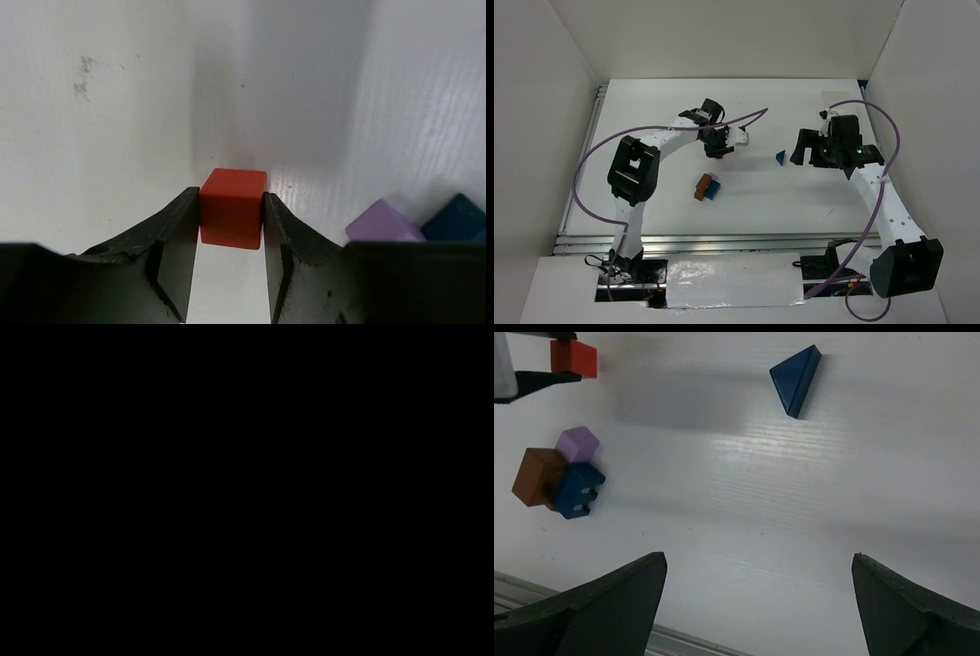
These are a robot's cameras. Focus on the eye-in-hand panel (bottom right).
Query: Checking: how far is the dark blue triangular block @ (796, 379) from my camera right now? Use m. Round it. Digits only.
Result: 0.26
Query: Is the gripper currently to the right of the dark blue triangular block @ (796, 379), so that it must move left? True or false?
Result: false
